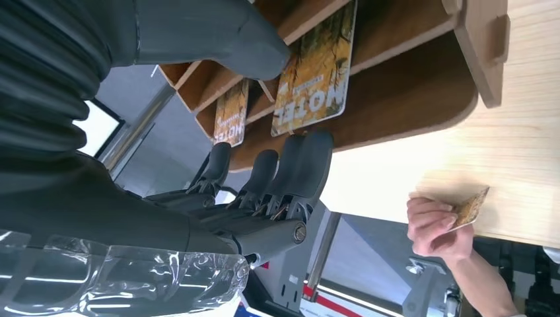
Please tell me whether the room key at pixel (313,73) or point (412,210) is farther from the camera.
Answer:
point (412,210)
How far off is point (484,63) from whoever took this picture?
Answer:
100mm
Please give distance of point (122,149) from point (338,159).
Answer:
1069mm
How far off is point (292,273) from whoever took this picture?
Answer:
1365mm
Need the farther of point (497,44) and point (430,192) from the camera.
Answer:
point (430,192)
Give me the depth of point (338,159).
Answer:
458mm
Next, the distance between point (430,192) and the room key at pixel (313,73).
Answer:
359mm
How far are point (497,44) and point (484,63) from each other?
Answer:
17mm
